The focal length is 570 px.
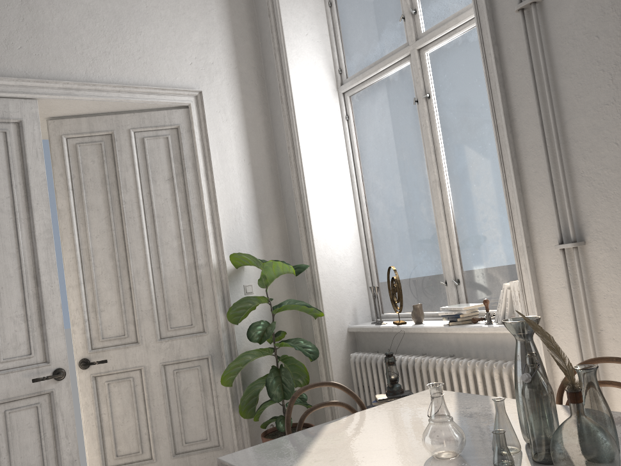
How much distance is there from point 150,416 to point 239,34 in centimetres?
311

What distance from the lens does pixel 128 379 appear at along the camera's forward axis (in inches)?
163

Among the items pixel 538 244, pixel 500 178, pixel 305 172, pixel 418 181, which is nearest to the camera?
pixel 538 244

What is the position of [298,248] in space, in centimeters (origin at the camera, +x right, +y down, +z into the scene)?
(-10, 12, 460)

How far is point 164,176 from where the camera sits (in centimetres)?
433

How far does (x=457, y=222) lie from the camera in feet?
12.7

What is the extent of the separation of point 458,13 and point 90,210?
115 inches

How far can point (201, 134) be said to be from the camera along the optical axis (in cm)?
440

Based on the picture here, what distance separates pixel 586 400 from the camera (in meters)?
1.54

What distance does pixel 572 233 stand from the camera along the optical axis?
2606 millimetres

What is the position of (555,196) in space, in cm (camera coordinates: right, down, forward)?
(115, -17, 267)

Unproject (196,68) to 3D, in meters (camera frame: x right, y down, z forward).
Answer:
(-0.90, -1.29, 4.47)

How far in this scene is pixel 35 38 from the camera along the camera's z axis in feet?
12.6

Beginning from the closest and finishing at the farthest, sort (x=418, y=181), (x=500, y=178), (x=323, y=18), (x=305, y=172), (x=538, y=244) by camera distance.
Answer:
(x=538, y=244) < (x=500, y=178) < (x=418, y=181) < (x=305, y=172) < (x=323, y=18)

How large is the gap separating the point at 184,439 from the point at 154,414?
11.3 inches

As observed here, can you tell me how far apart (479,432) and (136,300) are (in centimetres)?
293

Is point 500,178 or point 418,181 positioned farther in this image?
point 418,181

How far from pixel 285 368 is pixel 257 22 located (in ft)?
9.47

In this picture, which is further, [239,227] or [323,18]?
[323,18]

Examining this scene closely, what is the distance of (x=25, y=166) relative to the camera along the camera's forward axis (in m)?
3.71

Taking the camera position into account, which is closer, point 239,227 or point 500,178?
point 500,178

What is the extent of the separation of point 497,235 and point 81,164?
3011 millimetres

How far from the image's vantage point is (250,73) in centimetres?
474
